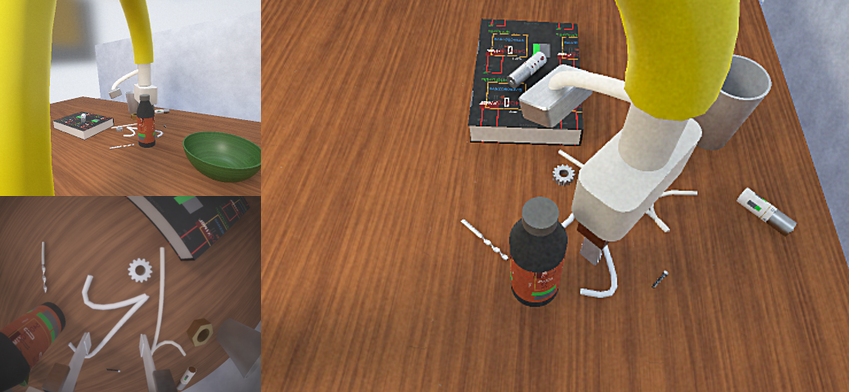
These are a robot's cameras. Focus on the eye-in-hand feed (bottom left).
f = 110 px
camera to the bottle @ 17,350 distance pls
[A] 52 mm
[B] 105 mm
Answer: A
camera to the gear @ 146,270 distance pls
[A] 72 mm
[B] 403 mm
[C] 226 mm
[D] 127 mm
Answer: D
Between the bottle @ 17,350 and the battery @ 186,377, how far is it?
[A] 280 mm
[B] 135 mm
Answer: A
